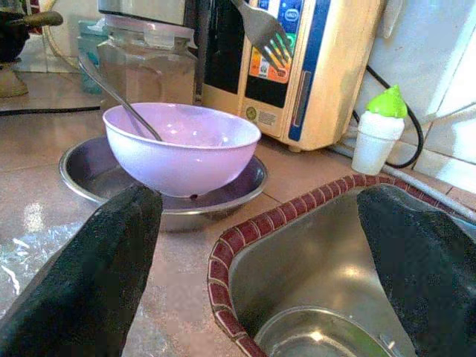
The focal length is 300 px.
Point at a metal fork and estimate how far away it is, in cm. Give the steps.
Location: (263, 32)
Edge pixels: (249, 39), (277, 20)
Size in pixels = sqrt((277 - 249)^2 + (39 - 20)^2) = 34 px
True size: about 2.4 cm
Depth = focal length * true size / size in pixels = 300 * 2.4 / 34 = 21.2 cm
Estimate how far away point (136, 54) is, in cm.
38.0
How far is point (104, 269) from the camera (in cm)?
6.1
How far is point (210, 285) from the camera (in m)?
0.188
